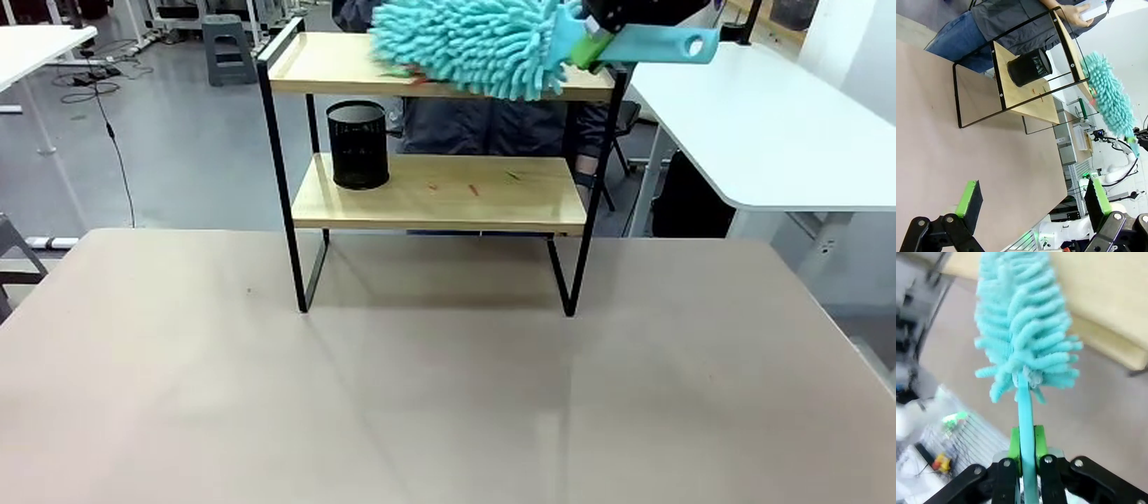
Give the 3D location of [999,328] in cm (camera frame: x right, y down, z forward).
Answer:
(-1.6, -3.6, 13.7)

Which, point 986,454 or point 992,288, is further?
point 986,454

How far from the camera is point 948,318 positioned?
70.9cm

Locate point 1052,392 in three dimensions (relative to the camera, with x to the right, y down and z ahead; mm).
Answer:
(95, 47, 595)

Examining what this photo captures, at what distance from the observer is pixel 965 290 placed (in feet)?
2.197

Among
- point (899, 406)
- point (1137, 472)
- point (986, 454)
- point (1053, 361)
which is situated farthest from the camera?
point (986, 454)

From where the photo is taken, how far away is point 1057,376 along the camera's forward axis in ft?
0.465

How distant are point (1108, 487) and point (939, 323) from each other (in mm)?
810

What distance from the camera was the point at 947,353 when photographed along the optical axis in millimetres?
712

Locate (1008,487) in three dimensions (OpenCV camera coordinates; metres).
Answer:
(-0.007, 0.053, 0.082)

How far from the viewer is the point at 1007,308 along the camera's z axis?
134 mm

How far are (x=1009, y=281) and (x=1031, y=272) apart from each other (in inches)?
0.76

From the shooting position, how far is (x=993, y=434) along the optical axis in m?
0.754

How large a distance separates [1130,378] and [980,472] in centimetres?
49.9

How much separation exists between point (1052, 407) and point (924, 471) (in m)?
0.776

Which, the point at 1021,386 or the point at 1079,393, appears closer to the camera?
the point at 1021,386

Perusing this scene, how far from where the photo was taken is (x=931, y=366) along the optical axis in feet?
2.476

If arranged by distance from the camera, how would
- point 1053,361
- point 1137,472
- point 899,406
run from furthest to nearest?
point 899,406 → point 1137,472 → point 1053,361

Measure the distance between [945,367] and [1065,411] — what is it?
486mm

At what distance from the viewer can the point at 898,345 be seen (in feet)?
5.870

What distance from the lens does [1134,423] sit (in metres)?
0.460

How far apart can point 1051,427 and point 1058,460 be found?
50.9cm

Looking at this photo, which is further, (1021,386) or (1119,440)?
(1119,440)
